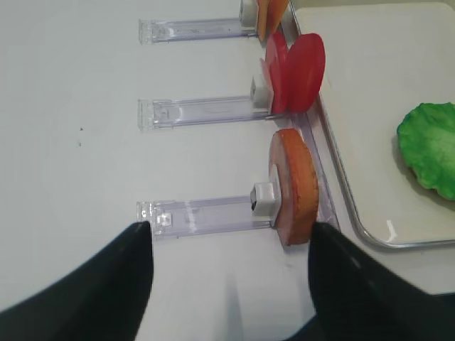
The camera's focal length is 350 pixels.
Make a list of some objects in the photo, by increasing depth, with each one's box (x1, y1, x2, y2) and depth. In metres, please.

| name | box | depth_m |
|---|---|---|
| brown toy patty | [269, 129, 318, 245] | 0.250 |
| red toy tomato slice | [287, 33, 326, 113] | 0.327 |
| clear plastic rail | [137, 196, 271, 240] | 0.329 |
| red toy tomato slice | [265, 32, 290, 114] | 0.339 |
| green toy lettuce | [397, 103, 455, 200] | 0.360 |
| clear plastic rail | [138, 96, 274, 131] | 0.392 |
| white tray | [295, 0, 455, 248] | 0.436 |
| clear plastic rail | [139, 18, 257, 45] | 0.460 |

